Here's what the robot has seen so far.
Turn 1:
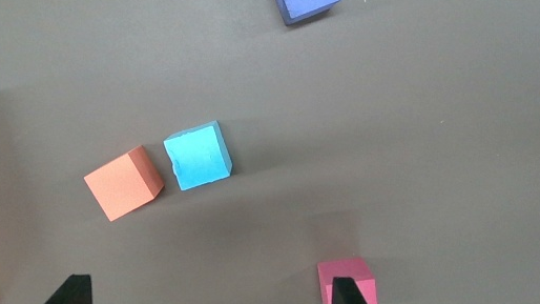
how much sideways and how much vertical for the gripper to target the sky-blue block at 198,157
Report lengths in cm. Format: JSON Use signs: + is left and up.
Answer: {"left_cm": 3.6, "up_cm": 0.9}
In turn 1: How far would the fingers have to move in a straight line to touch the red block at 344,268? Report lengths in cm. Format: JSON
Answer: {"value_cm": 38.7}
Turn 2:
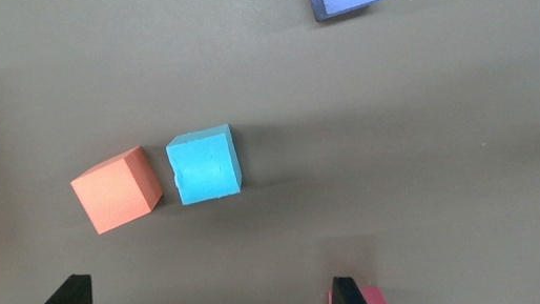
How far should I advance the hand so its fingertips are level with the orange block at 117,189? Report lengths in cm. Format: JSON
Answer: {"value_cm": 22.9}
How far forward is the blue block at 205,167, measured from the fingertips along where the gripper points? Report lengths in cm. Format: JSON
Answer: {"value_cm": 22.8}
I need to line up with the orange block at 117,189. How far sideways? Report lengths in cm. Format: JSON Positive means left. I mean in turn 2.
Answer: {"left_cm": 10.9}
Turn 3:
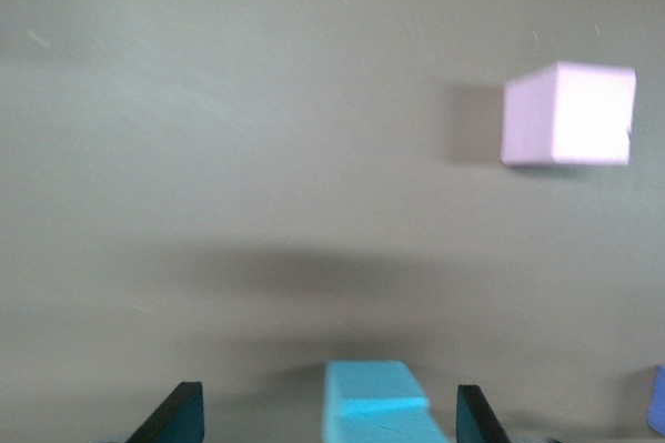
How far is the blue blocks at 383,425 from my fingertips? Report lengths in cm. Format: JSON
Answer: {"value_cm": 11.2}
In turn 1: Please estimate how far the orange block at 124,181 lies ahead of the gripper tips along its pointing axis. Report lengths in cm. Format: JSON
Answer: {"value_cm": 29.3}
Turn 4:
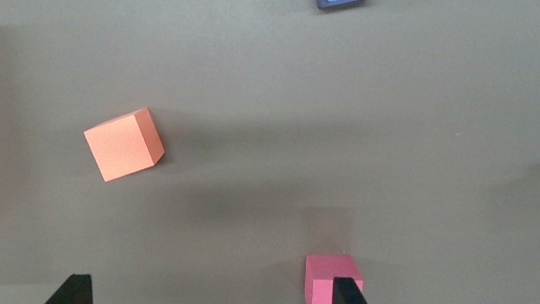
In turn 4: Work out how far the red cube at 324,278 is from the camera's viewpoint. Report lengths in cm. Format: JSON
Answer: {"value_cm": 47.1}
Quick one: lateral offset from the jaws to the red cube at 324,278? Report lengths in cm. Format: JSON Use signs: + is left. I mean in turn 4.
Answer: {"left_cm": -10.8}
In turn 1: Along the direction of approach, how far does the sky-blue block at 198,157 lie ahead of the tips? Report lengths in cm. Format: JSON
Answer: {"value_cm": 28.8}
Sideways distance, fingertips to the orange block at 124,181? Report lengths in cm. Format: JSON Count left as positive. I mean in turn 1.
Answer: {"left_cm": 12.0}
